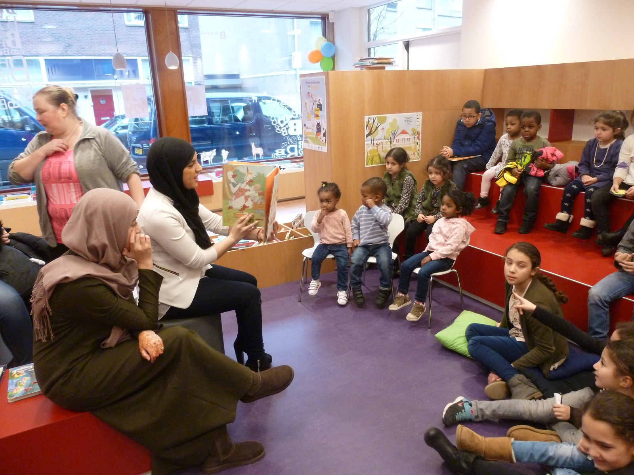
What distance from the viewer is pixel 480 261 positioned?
3789mm

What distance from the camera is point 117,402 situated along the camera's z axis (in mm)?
1981

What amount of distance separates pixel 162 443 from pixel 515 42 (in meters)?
5.41

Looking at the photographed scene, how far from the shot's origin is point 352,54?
7.92 m

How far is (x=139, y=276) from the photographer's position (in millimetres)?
2033

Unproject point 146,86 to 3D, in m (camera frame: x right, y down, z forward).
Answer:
(-2.46, -2.17, 6.73)

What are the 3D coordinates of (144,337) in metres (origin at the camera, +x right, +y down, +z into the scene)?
(-0.73, 0.42, 1.96)

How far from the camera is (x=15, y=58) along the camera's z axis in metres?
5.94

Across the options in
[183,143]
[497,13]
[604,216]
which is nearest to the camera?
[183,143]

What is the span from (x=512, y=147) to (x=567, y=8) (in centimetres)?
170

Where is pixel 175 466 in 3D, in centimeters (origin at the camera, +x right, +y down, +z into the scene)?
(-66, 106, 217)

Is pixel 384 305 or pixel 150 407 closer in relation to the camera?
pixel 150 407

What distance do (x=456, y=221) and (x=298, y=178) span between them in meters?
4.04

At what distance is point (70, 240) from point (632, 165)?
3688 mm

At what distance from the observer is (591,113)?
4.61 meters

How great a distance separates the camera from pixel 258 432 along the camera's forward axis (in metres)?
2.46

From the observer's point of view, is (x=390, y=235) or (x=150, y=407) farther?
(x=390, y=235)

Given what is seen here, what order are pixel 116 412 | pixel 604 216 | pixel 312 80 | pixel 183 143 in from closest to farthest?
pixel 116 412 < pixel 183 143 < pixel 604 216 < pixel 312 80

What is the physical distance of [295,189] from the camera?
7.42 meters

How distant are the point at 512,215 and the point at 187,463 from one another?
3.57 meters

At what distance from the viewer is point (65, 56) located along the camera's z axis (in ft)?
20.7

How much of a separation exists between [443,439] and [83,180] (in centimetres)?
233
